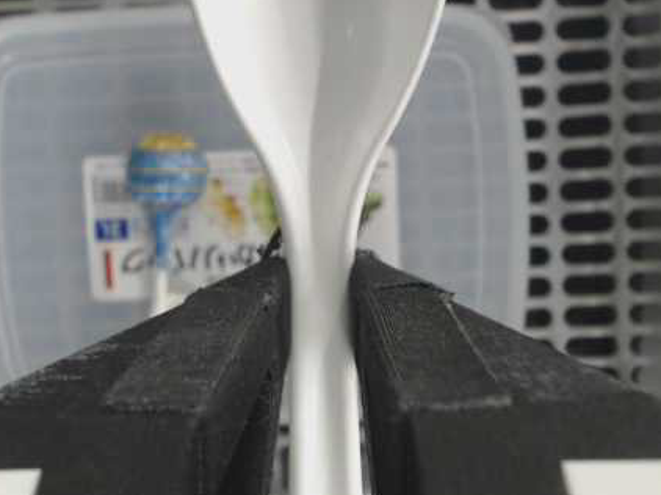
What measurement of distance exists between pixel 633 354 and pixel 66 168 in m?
0.261

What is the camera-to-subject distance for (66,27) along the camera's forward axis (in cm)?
36.5

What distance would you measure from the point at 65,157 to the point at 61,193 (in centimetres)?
1.3

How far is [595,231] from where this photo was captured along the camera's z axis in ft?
1.466

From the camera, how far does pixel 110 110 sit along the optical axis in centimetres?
36.8

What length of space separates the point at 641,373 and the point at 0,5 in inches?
12.96

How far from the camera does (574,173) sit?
1.453ft

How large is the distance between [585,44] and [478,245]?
0.407 feet

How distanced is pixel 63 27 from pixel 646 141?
0.249 meters

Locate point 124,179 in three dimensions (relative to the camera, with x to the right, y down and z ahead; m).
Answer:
(-0.076, -0.025, 0.369)

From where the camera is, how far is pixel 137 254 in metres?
0.370

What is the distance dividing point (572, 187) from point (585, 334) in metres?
0.067

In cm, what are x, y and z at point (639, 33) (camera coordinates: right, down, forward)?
(13.7, -9.5, 43.8)

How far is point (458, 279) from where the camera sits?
1.227 feet

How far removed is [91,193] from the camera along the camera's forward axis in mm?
369

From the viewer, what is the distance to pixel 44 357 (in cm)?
37.4

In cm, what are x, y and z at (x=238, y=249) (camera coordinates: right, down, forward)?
(-3.4, 0.1, 36.8)

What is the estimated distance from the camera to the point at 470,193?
373 mm
